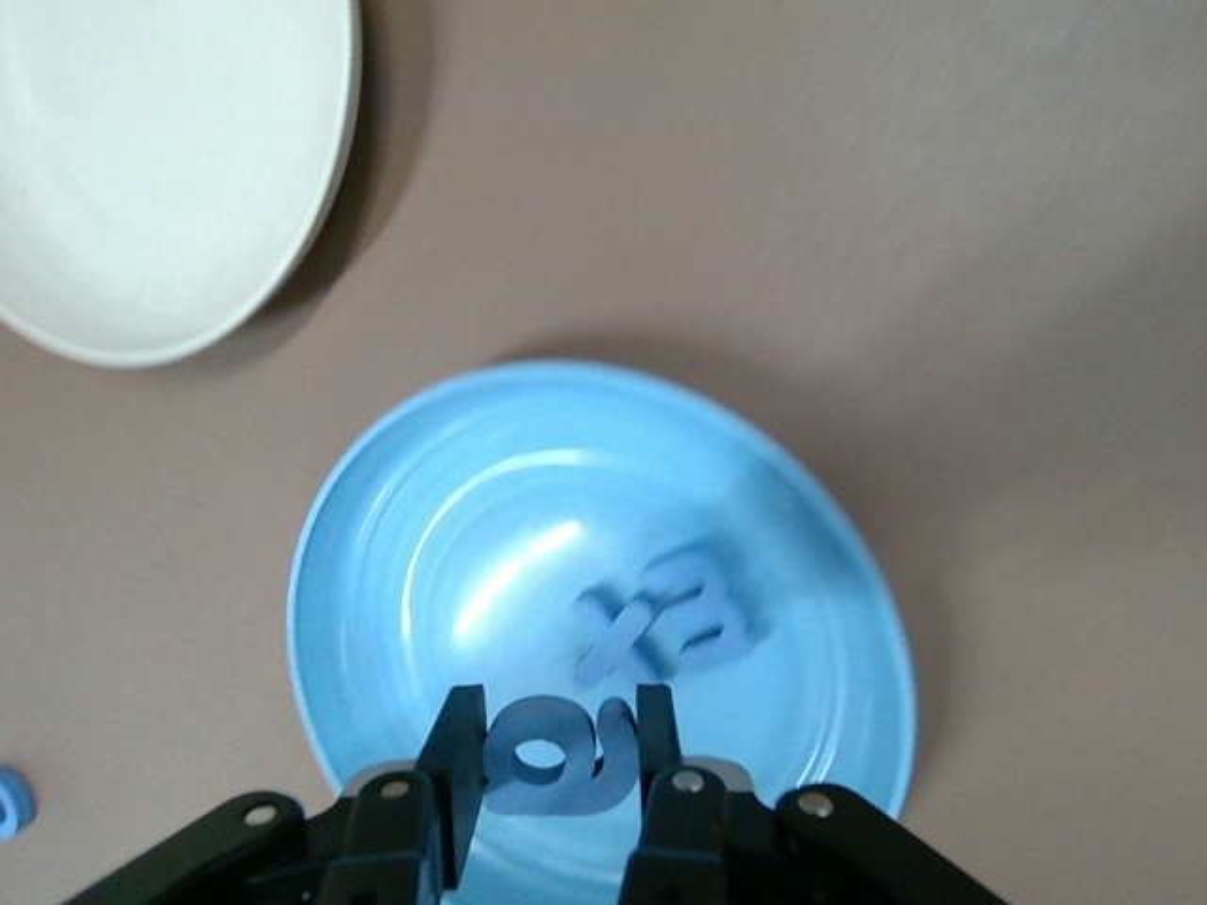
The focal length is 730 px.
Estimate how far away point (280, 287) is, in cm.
23.4
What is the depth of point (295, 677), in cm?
25.5
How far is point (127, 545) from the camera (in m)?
0.302
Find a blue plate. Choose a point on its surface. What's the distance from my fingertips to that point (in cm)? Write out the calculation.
Where the fingertips would meet: pixel (559, 721), depth ~ 16.4 cm
Blue plate: pixel (530, 485), depth ~ 23.2 cm
Forward = object depth - fingertip depth = 23.2 - 16.4 = 6.8 cm
Right of the fingertips ~ -1.3 cm
Down from the fingertips ~ -5.0 cm
Total distance = sqrt(forward**2 + right**2 + down**2) = sqrt(6.8**2 + (-1.3)**2 + (-5.0)**2) = 8.5 cm
